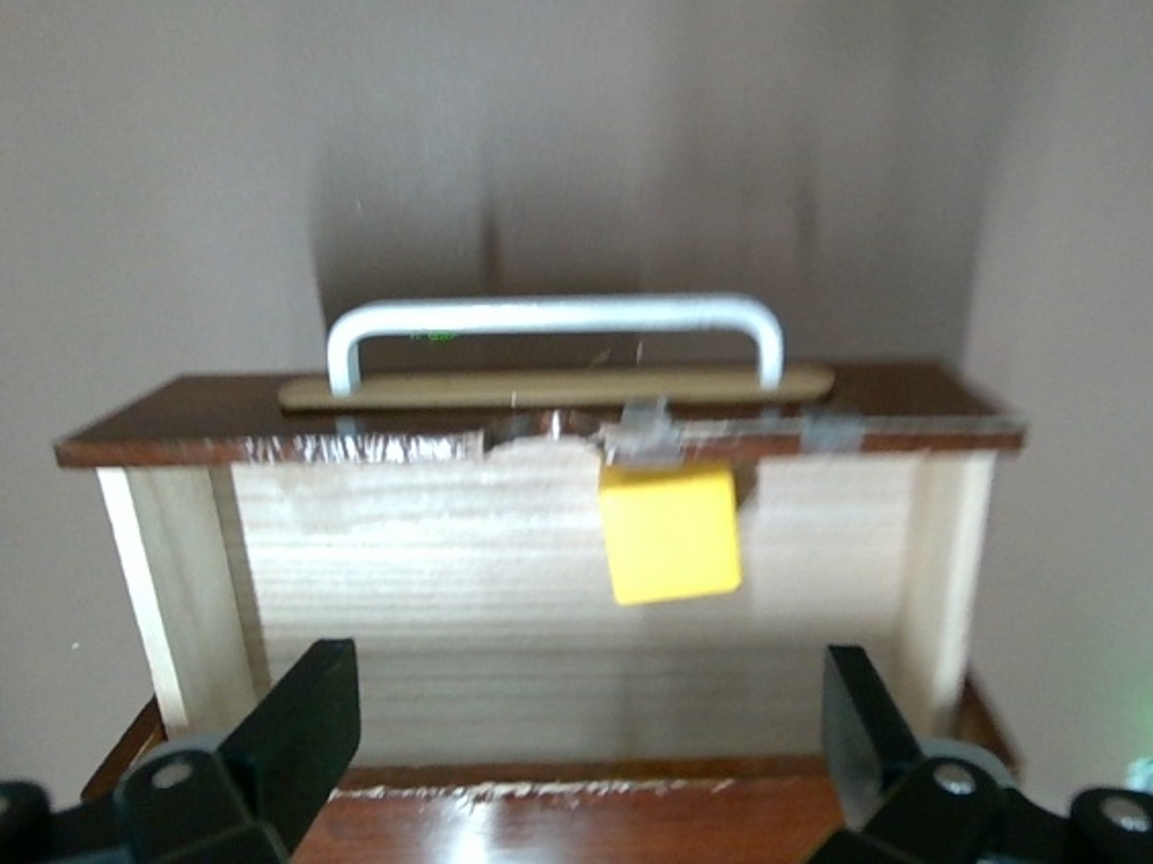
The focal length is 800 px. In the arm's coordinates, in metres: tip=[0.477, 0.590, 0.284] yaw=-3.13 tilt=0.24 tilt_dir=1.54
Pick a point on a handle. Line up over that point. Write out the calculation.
Handle: at (656, 312)
Where the gripper would land: (617, 434)
Error right in the picture: about 0.013 m
Error up in the picture: about 0.034 m
Picture right, in the arm's axes = (cos(yaw), sin(yaw)) = (cos(-3.13), sin(-3.13)) = (-1.000, -0.012)
Picture up, in the arm's axes = (-sin(yaw), cos(yaw)) = (0.012, -1.000)
Move = error right * picture right + error up * picture up = 0.013 * (-1.000, -0.012) + 0.034 * (0.012, -1.000) = (-0.013, -0.034) m
New position = tip + move = (0.477, 0.590) + (-0.013, -0.034) = (0.464, 0.556) m
Distance to move = sqrt((-0.013)^2 + (-0.034)^2) = 0.036 m
Lined up before moving (within 0.02 m)? 0.036 >= 0.02, so no
